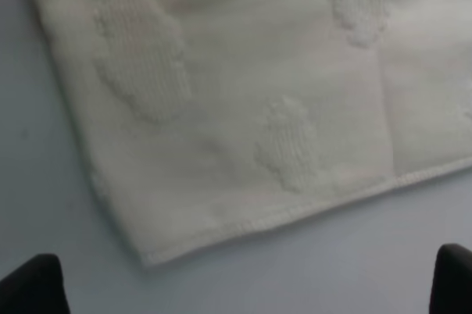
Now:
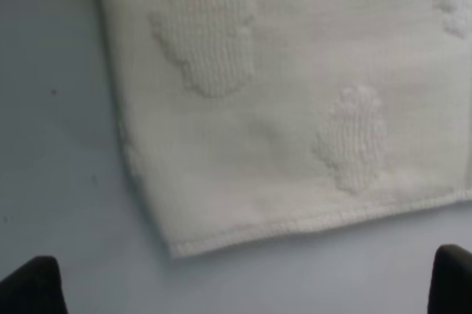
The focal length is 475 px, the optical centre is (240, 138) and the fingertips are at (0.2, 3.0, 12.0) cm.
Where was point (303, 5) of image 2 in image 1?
[224, 38]
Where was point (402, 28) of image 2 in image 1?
[312, 47]
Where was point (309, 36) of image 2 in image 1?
[233, 62]
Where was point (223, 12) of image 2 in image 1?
[157, 51]
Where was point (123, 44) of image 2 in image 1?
[77, 88]
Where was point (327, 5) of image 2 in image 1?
[243, 35]
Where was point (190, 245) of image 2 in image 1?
[159, 254]
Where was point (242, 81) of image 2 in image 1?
[183, 106]
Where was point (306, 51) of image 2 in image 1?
[233, 75]
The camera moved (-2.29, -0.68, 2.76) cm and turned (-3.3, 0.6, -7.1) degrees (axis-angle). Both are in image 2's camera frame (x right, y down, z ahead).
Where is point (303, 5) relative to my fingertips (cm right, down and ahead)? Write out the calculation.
Same point in image 1: (224, 38)
Lens distortion: small
With the camera's turn undone = (224, 38) rotated by (3.3, -0.6, 7.1) degrees = (233, 8)
Parallax in x = 233 - 303 = -70 px
Pixels from centre = 233 - 240 = -7 px
Depth = (focal length * move right - pixels from centre * move ahead) / parallax = (475 * (-2.29) - (-7) * 2.76) / (-70) = (-1087.75 - (-19.32)) / (-70) = -1068.43 / (-70) = 15.3 cm
Right of the camera = (x - centre x) * depth / focal length = (303 - 240) * 15.3 / 475 = 2.0 cm
Down from the camera = (y - centre y) * depth / focal length = (5 - 138) * 15.3 / 475 = -4.3 cm
Offset = (right, down, depth) - fingertips = (2.0, -4.3, 15.3) - (0.2, 3.0, 12.0) = (1.8, -7.3, 3.3) cm
Between the fingers? no
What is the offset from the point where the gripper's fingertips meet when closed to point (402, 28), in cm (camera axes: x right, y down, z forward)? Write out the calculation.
Same point in image 1: (312, 47)
Lens distortion: small
With the camera's turn undone = (312, 47) rotated by (3.3, -0.6, 7.1) degrees = (320, 28)
Parallax in x = 320 - 402 = -82 px
Pixels from centre = 320 - 240 = 80 px
Depth = (focal length * move right - pixels from centre * move ahead) / parallax = (475 * (-2.29) - 80 * 2.76) / (-82) = (-1087.75 - 220.8) / (-82) = -1308.55 / (-82) = 16.0 cm
Right of the camera = (x - centre x) * depth / focal length = (402 - 240) * 16.0 / 475 = 5.5 cm
Down from the camera = (y - centre y) * depth / focal length = (28 - 138) * 16.0 / 475 = -3.7 cm
Offset = (right, down, depth) - fingertips = (5.5, -3.7, 16.0) - (0.2, 3.0, 12.0) = (5.3, -6.7, 4.0) cm
Between the fingers? no
